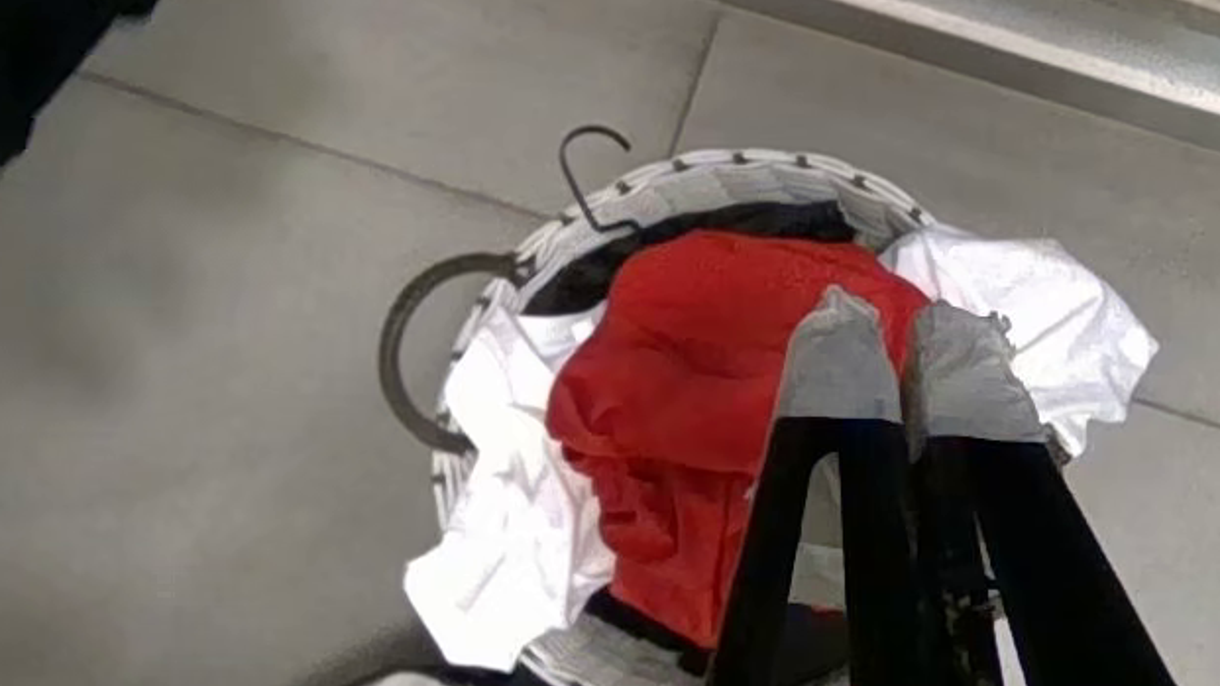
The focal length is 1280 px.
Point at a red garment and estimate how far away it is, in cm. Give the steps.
Location: (670, 382)
Endpoints: (608, 543), (812, 241)
Span in pixels = √((812 - 608)² + (543 - 241)²) = 364 px
Actual span ≈ 21.1 cm
Distance from the camera = focal length × actual span / span in pixels = 1280 × 21.1 / 364 = 74.2 cm
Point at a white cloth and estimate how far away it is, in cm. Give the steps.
Location: (1010, 280)
Endpoints: (954, 229), (1126, 409)
Span in pixels = √((1126 - 954)² + (409 - 229)²) = 249 px
Actual span ≈ 15.2 cm
Distance from the camera = focal length × actual span / span in pixels = 1280 × 15.2 / 249 = 78.1 cm
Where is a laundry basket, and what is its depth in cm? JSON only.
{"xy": [617, 673], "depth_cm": 80.5}
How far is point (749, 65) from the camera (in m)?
1.148
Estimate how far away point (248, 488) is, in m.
1.134
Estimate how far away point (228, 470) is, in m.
1.137
